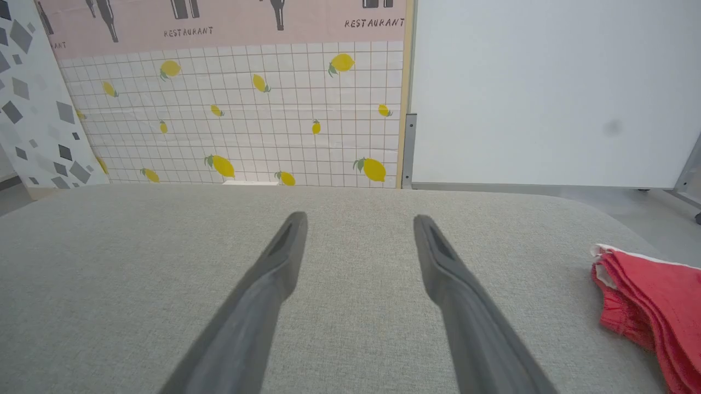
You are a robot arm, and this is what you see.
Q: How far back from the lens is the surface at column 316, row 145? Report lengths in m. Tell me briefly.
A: 0.965 metres or so.
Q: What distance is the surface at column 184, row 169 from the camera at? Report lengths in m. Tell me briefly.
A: Roughly 1.086 metres.
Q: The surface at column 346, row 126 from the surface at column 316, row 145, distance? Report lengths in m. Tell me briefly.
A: approx 0.130 metres
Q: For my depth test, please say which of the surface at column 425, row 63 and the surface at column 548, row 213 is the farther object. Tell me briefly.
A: the surface at column 425, row 63
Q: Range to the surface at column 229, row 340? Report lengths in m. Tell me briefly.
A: Around 0.057 metres.
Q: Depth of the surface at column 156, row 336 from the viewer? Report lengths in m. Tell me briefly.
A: 0.226 metres.
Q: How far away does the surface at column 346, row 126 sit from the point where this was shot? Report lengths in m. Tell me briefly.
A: Looks like 0.919 metres.
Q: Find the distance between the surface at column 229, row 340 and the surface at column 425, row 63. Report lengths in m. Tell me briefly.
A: Around 1.036 metres.
